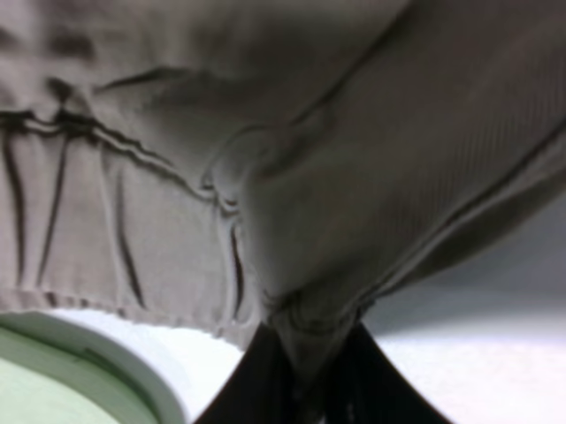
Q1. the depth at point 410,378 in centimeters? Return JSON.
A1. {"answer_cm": 12.7}

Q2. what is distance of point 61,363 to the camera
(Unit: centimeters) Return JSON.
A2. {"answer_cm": 16.8}

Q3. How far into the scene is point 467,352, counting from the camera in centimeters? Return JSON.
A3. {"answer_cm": 11.5}

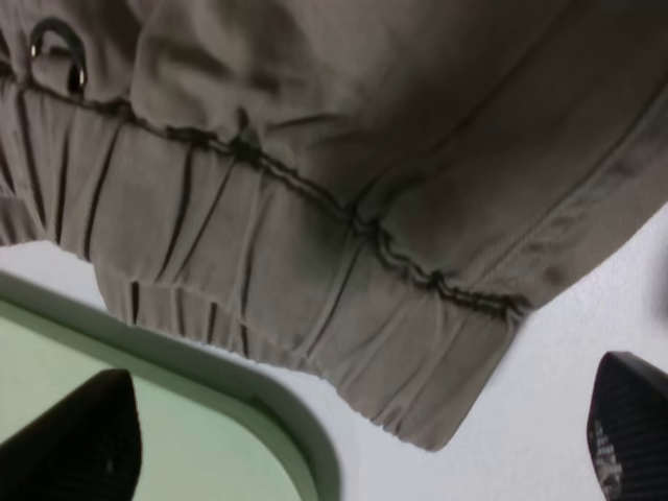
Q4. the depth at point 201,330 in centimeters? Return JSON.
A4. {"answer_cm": 17.8}

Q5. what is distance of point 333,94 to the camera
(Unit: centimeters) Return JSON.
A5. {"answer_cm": 14.5}

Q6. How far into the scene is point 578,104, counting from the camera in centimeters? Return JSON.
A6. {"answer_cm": 11.3}

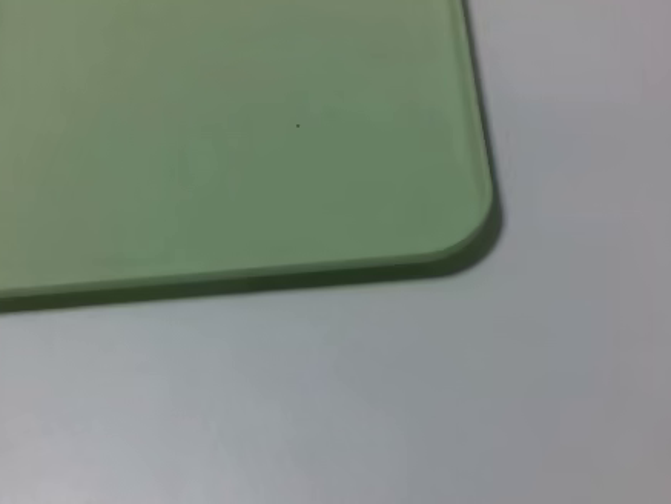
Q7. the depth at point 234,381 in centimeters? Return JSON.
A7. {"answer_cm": 37.8}

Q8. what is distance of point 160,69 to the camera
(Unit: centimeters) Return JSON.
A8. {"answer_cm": 46.8}

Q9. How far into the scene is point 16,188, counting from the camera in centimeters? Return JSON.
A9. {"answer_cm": 43.5}

